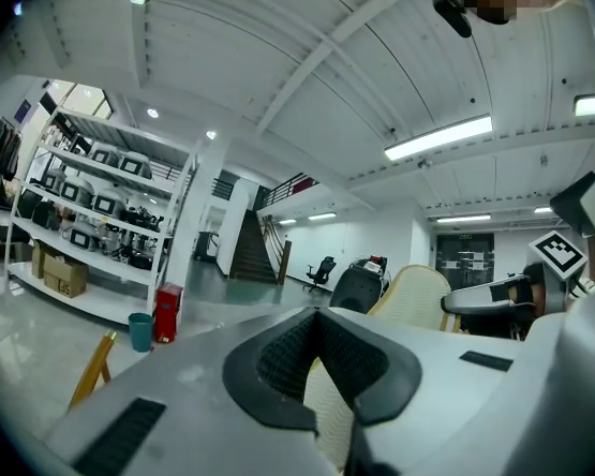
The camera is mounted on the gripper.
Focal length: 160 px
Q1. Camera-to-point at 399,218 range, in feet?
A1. about 11 feet

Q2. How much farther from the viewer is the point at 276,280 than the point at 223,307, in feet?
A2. about 8 feet

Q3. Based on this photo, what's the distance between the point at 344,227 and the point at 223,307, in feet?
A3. about 12 feet

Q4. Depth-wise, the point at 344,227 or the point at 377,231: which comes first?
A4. the point at 377,231

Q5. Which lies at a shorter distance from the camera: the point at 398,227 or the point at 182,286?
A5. the point at 182,286

